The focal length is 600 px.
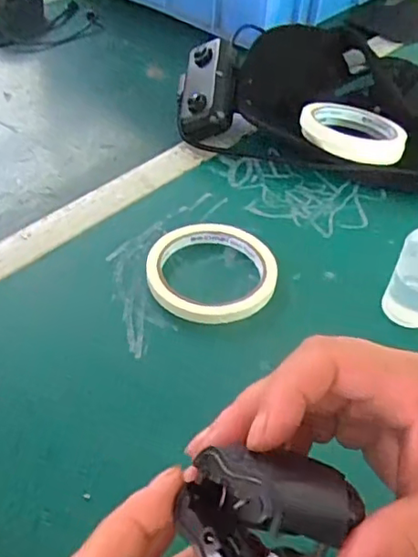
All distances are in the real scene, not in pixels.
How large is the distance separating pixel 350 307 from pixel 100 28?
0.544m

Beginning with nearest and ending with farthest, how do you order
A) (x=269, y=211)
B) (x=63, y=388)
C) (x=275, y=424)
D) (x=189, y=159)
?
(x=275, y=424) < (x=63, y=388) < (x=269, y=211) < (x=189, y=159)

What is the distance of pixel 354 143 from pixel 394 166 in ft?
0.137

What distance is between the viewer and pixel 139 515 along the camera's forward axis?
202 mm

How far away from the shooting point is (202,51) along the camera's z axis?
581 mm

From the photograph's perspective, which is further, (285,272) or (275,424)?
(285,272)

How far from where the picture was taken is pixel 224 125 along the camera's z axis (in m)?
0.562

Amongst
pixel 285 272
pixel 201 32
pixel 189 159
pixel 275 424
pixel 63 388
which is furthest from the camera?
pixel 201 32

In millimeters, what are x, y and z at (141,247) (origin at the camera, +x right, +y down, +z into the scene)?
(-53, -25, 471)

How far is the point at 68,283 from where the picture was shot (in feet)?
1.437

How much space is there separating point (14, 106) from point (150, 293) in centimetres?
32.1

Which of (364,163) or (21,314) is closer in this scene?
(21,314)

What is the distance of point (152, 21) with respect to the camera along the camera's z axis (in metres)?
0.806

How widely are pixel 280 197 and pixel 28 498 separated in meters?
0.322

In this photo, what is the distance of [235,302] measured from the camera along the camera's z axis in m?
0.424

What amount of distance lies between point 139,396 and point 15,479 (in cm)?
8.7

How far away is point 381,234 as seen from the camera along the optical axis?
19.72 inches

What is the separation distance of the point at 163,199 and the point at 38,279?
135 mm

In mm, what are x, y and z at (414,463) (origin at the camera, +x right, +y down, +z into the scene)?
(75, 68, 221)

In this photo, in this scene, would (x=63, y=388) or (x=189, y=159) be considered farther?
(x=189, y=159)

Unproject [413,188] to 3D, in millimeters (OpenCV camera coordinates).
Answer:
(183, -81, 538)

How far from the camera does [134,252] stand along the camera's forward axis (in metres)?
0.467

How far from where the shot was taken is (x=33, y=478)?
13.12 inches
